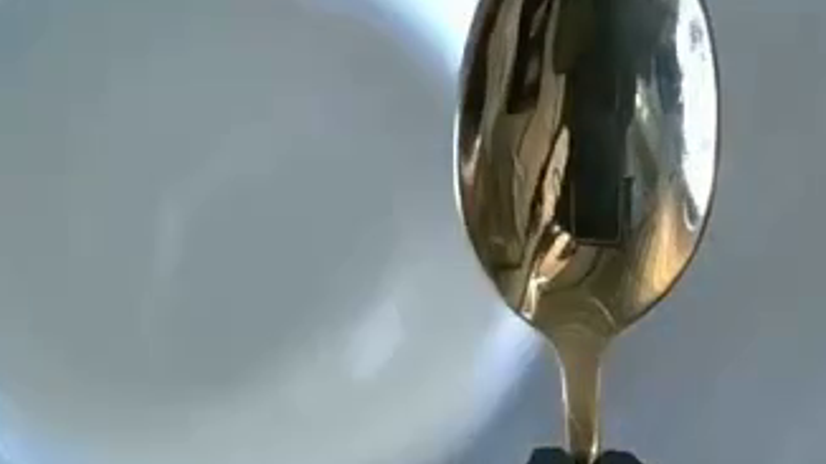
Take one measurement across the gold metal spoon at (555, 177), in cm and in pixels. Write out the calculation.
Physical size ≈ 3.2 cm
Endpoints: (458, 171), (711, 189)
Size in pixels = √((711 − 458)² + (189 − 171)²) = 254 px
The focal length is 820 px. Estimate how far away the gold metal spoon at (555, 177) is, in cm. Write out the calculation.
Depth = focal length × physical size ÷ size in pixels = 820 × 3.2 ÷ 254 = 10.3 cm
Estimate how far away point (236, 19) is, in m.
0.277
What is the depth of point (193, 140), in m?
0.270
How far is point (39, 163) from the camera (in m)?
0.262
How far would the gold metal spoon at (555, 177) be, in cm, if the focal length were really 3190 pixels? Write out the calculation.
Depth = focal length × physical size ÷ size in pixels = 3190 × 3.2 ÷ 254 = 40.2 cm
